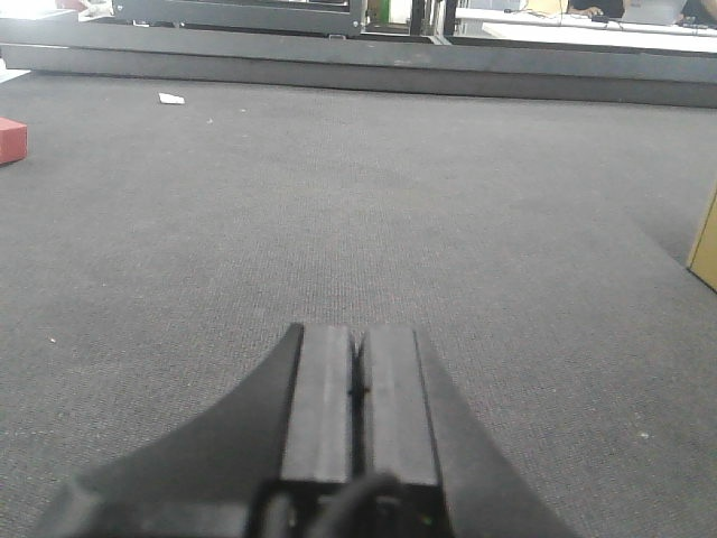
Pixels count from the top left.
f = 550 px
How distant is the box at <706, 241> from the surface at <453, 86> in mm? Digits only. -> 578
How far off is the white scrap at <170, 99> from whoever took this picture in mm? Digits only. -> 780
Check whether the distance from the camera to the box at <706, 241> is below 1000 mm. -> Yes.
